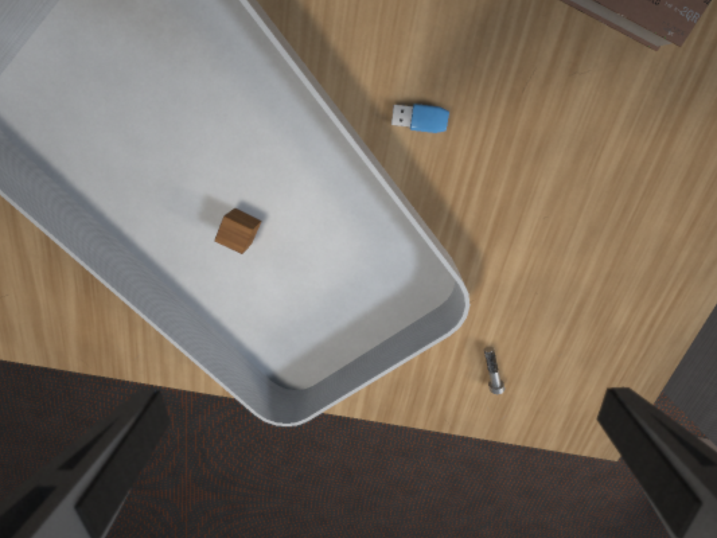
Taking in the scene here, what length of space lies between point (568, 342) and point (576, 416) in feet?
0.26

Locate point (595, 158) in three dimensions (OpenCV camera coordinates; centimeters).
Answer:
(15.4, -7.3, 22.7)

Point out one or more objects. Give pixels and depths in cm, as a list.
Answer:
- USB stick (421, 117): 21.7 cm
- bolt (493, 371): 29.1 cm
- tray (180, 137): 23.6 cm
- block (237, 230): 23.9 cm

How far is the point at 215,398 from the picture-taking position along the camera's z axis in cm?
114.7

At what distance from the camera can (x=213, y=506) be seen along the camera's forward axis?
4.465 feet

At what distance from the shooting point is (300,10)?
0.667ft

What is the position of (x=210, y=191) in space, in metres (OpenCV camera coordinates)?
(-0.100, -0.054, 0.250)

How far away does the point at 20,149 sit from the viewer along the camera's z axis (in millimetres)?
246

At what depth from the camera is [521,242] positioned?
0.834 ft

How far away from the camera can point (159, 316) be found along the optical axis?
0.26 meters

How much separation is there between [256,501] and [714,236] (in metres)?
1.50

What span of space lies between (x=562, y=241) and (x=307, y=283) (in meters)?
0.19

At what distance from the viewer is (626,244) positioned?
0.25 meters

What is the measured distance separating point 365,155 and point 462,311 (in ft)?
0.39

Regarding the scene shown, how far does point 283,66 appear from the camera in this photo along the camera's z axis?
21.4 centimetres
